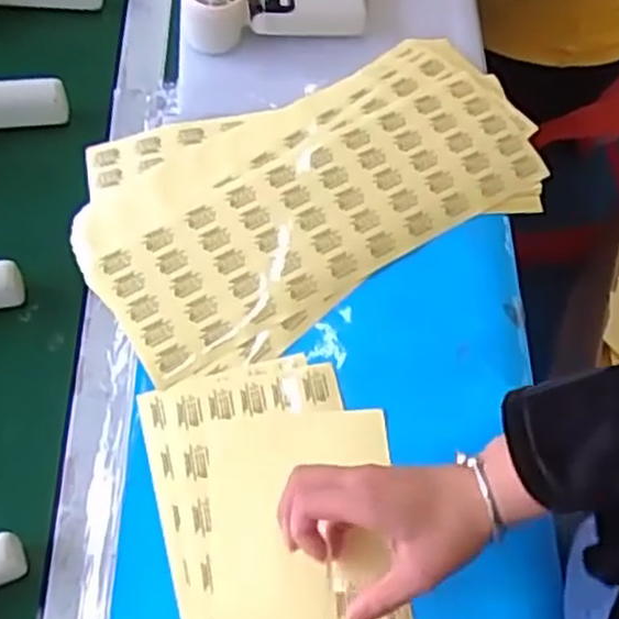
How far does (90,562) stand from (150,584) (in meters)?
0.04

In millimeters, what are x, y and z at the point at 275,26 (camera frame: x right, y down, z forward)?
(-31, -256, 713)

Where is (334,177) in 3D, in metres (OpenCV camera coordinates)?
(0.020, -0.107, 0.644)

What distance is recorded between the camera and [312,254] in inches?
24.37

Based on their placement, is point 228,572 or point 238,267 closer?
point 228,572

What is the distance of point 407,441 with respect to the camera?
22.67 inches

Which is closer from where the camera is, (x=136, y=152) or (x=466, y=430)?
(x=466, y=430)

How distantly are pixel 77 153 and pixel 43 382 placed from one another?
217 millimetres

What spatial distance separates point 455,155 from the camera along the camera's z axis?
66.2cm

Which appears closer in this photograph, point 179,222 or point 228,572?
point 228,572

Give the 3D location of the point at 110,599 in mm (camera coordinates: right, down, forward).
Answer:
(-127, 185, 514)

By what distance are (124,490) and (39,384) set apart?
0.12 meters

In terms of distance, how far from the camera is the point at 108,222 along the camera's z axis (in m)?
0.63

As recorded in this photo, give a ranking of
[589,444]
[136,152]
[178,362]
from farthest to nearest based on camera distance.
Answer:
1. [136,152]
2. [178,362]
3. [589,444]

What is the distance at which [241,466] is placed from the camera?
554 millimetres

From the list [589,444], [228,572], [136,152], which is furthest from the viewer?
[136,152]

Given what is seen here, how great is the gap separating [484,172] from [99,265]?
321 mm

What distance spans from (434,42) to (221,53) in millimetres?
200

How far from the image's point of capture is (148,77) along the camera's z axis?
2.353ft

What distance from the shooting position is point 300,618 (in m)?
0.51

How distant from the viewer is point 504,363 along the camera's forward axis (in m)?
0.60

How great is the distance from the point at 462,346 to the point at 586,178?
0.70 meters

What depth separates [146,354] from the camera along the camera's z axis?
0.58m
